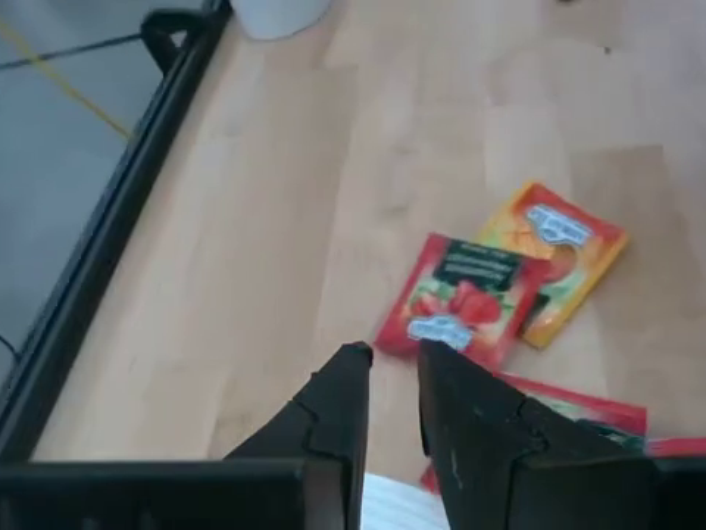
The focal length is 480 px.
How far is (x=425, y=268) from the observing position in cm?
25.9

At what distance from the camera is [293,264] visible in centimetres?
29.1

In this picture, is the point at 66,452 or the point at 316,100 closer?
the point at 66,452

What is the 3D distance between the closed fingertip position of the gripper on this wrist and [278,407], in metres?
0.149

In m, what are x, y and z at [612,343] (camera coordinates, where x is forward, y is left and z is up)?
(0.216, -0.117, -0.036)

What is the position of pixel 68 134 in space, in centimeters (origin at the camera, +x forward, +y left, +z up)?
(221.3, 134.8, 61.6)

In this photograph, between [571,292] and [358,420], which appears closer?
[358,420]

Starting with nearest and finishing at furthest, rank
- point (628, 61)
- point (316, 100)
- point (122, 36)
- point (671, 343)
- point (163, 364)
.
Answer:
point (671, 343), point (163, 364), point (628, 61), point (316, 100), point (122, 36)

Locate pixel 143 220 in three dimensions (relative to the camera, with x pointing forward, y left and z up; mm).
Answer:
(352, 157, 34)

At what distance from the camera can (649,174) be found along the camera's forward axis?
260 mm

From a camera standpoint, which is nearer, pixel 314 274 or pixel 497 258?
pixel 497 258

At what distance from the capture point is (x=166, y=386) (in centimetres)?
26.5

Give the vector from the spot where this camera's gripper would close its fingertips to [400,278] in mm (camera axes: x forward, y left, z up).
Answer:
(155, -18, 12)

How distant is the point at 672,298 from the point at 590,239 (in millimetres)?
44

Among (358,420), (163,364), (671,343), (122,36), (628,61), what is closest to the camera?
(358,420)

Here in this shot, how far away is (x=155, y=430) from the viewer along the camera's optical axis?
25.1cm

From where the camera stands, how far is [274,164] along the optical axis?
13.65 inches

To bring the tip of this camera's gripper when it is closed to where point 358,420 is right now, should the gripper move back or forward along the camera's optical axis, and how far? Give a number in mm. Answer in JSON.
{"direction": "back", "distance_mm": 38}

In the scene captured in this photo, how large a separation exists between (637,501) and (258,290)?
26.0 centimetres

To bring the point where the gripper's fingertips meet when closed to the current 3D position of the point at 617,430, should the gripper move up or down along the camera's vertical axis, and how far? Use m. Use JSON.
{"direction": "down", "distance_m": 0.046}

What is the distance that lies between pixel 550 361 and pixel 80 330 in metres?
0.278

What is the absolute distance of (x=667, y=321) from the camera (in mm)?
215

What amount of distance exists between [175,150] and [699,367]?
373 mm

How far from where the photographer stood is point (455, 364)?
9.0 centimetres

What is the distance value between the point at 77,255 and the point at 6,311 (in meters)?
1.689

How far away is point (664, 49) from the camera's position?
30.9 cm
